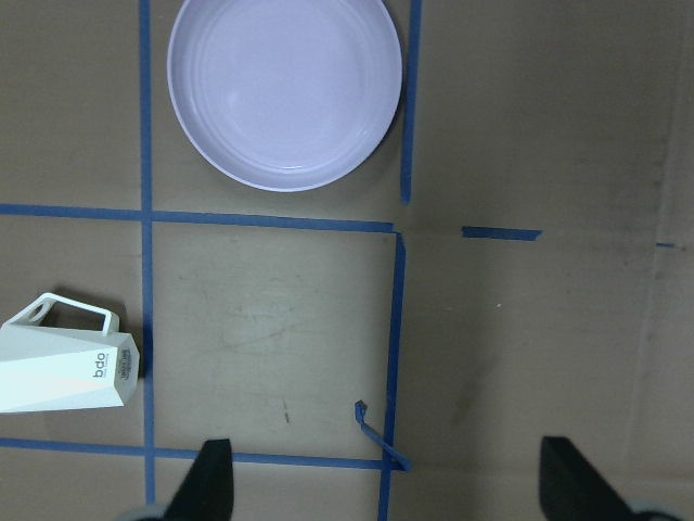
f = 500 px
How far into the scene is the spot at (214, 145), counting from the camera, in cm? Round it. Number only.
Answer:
45
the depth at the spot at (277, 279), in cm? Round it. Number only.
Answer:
48
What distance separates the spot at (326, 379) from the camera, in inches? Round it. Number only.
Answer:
19
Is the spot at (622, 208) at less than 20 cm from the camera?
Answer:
No
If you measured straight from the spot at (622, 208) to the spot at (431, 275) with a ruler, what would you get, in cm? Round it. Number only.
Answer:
19
